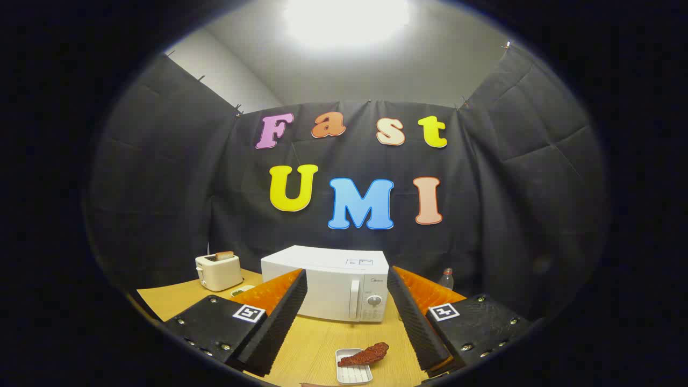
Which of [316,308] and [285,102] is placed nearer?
[316,308]

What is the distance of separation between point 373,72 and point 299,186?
6.824ft

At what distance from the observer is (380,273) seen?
1.411ft

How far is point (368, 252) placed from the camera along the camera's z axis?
68.0 centimetres

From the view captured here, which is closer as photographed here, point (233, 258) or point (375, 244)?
point (233, 258)

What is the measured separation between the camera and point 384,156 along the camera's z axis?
0.977 m

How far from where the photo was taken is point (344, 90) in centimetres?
210.0

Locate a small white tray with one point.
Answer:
(352, 373)

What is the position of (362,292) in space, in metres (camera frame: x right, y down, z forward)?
(0.036, 0.293, 0.430)

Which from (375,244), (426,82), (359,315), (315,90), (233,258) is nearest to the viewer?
(359,315)

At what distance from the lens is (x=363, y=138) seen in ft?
3.326

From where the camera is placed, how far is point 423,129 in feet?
3.344

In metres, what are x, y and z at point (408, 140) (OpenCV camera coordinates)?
(0.370, -0.434, 1.002)

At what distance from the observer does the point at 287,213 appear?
92.7 centimetres

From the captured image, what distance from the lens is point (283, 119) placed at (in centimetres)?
110.4

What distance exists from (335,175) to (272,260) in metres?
0.630

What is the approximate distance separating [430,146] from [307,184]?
2.615 feet

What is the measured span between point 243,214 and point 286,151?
520 millimetres
